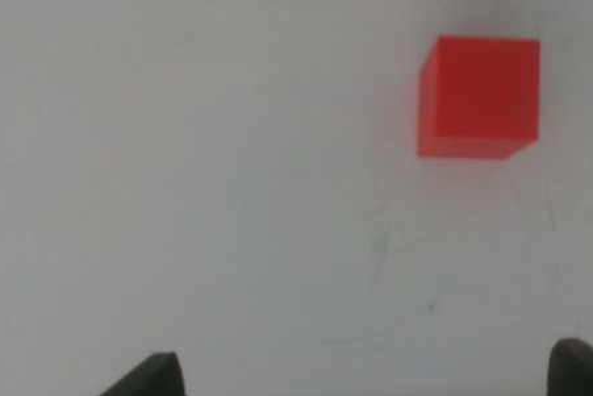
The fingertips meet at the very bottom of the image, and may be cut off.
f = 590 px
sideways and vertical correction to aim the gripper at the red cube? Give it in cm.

right 5.5 and up 3.8

